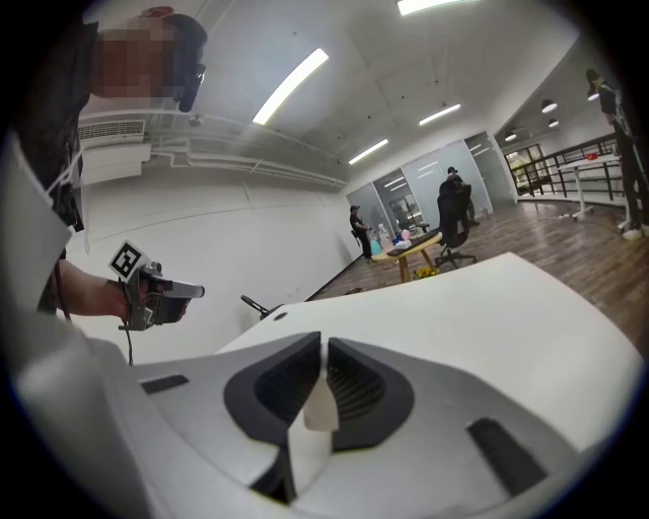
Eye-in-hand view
Q1. Tell me which of point column 446, row 321 and point column 326, row 327 sits nearer to the lens.
A1. point column 446, row 321

Q2. Tell me which of point column 199, row 226 and point column 398, row 286 sits nearer to the lens.
A2. point column 398, row 286

Q3. Tell me which of point column 332, row 244 and point column 225, row 282 sits nearer to the lens.
A3. point column 225, row 282

Q4. Estimate depth: point column 442, row 277.
A4. 35.3 cm

